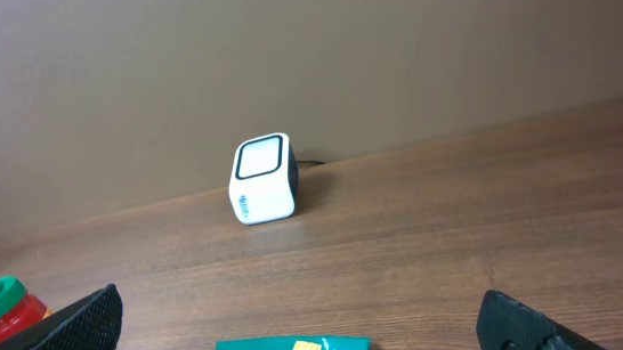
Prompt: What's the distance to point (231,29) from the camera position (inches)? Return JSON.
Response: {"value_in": 21.8}

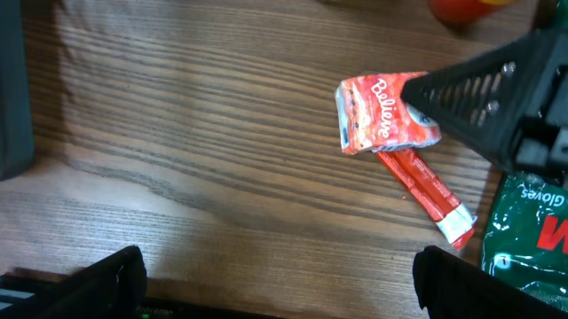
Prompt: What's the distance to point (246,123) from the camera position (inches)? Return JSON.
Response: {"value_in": 9.8}

